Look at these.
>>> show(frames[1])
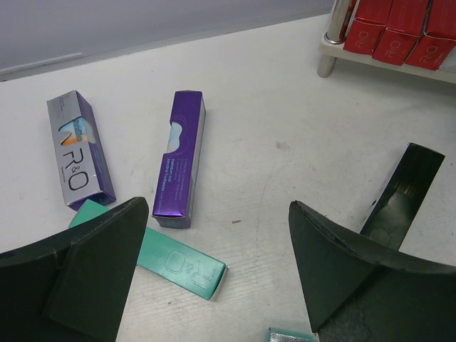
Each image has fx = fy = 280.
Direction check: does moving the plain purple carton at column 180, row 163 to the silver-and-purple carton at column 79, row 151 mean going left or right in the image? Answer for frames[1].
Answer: Left.
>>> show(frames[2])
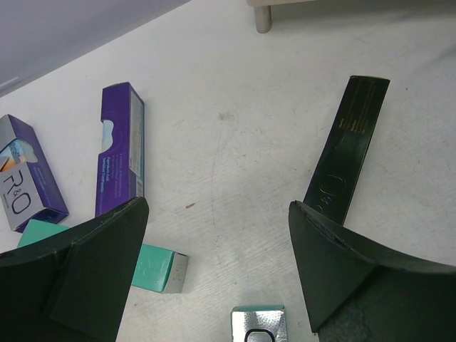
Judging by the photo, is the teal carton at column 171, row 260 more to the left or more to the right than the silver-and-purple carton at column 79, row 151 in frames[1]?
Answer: Right.
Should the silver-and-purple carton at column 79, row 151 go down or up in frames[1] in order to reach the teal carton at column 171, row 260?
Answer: Down.
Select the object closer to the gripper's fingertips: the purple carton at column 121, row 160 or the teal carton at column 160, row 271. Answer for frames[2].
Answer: The teal carton.
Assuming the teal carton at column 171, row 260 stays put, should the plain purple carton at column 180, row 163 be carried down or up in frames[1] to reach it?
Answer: Down.
